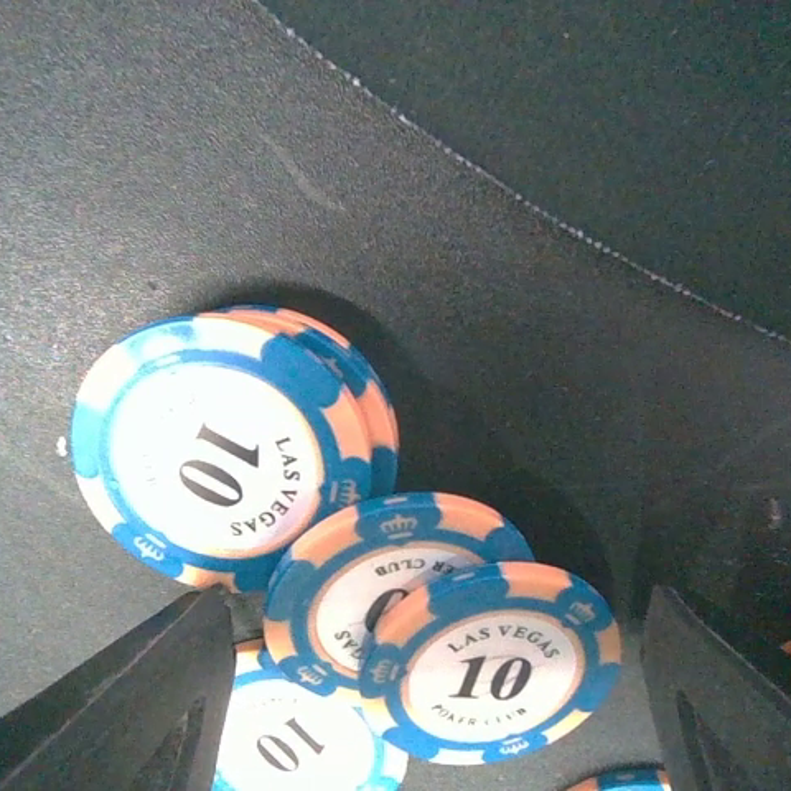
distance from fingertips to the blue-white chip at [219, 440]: 4.2 centimeters.
